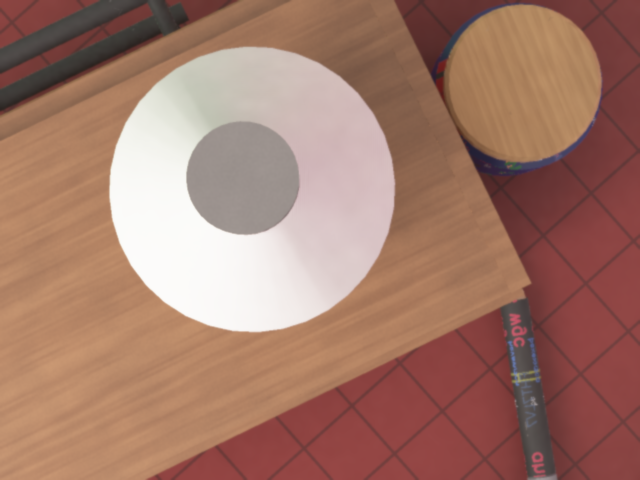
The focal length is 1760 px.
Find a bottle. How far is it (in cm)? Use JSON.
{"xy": [252, 189], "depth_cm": 46.6}
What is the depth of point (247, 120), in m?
0.494
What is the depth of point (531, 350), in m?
0.985
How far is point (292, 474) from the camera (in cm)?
99.9
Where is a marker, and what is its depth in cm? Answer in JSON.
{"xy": [528, 390], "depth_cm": 98.4}
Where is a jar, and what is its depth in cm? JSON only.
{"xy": [519, 87], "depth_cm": 90.2}
